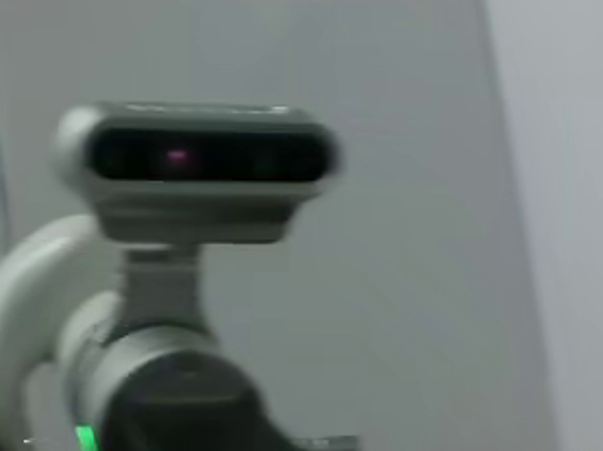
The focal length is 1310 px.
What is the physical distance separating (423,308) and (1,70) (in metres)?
0.347

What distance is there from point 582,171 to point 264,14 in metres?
0.260

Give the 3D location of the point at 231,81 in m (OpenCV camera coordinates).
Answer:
(-0.051, -0.105, 0.978)

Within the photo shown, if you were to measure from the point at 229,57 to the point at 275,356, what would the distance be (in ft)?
0.735

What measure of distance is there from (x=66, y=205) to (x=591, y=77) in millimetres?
381

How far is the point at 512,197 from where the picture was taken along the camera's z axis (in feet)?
3.356

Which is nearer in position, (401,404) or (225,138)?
(225,138)

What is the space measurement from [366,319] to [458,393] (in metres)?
0.087

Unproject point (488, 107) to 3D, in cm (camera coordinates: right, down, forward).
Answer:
(14.4, -9.0, 103.7)

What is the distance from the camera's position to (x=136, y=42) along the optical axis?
96.4 cm

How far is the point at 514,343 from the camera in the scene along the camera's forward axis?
991 mm

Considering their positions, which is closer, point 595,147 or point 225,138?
point 225,138

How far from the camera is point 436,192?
1.004 meters

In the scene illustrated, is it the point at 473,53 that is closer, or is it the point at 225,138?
the point at 225,138

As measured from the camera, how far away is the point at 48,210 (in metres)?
0.914

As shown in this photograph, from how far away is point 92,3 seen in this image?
96.3 cm

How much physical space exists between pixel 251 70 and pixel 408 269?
0.186 metres

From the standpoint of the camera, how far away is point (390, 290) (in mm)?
970

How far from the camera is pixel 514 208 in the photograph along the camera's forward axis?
102.1 cm

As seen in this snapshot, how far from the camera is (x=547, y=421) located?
98.2 cm

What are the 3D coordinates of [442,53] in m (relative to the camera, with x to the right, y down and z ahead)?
(0.108, -0.131, 1.038)
